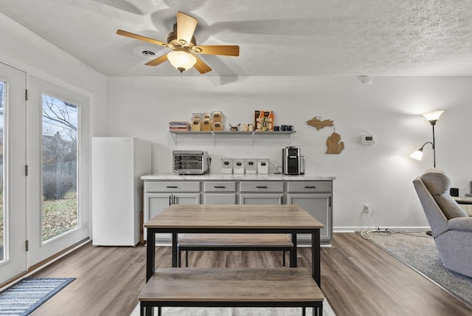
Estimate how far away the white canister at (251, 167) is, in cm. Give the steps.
Endpoints: (251, 158), (251, 174)
True size ≈ 23.2 cm
Size in the image = 174 - 158 = 16 px
Focal length ≈ 240 px
Distance from the camera = focal length × true size / size in the image = 240 × 23.2 / 16 = 348.0 cm
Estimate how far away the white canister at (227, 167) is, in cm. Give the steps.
Endpoints: (227, 158), (227, 174)
True size ≈ 24.0 cm
Size in the image = 174 - 158 = 16 px
Distance from the camera = focal length × true size / size in the image = 240 × 24.0 / 16 = 360.0 cm
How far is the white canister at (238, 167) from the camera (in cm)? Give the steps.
Endpoints: (238, 158), (238, 174)
True size ≈ 23.3 cm
Size in the image = 174 - 158 = 16 px
Distance from the camera = focal length × true size / size in the image = 240 × 23.3 / 16 = 349.5 cm
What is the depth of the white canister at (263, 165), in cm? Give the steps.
Endpoints: (263, 158), (263, 174)
True size ≈ 23.4 cm
Size in the image = 174 - 158 = 16 px
Distance from the camera = focal length × true size / size in the image = 240 × 23.4 / 16 = 351.0 cm
